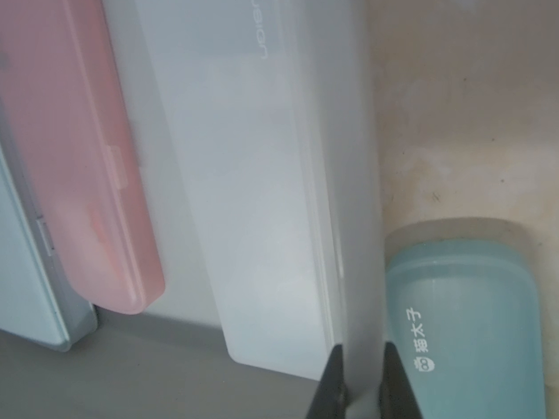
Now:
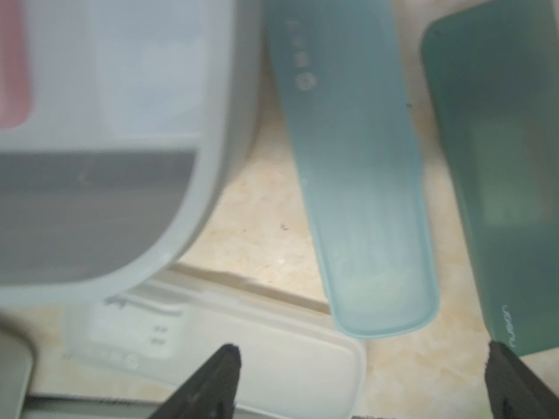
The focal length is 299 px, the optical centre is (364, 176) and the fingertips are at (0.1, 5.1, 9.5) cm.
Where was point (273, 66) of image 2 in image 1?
[392, 339]
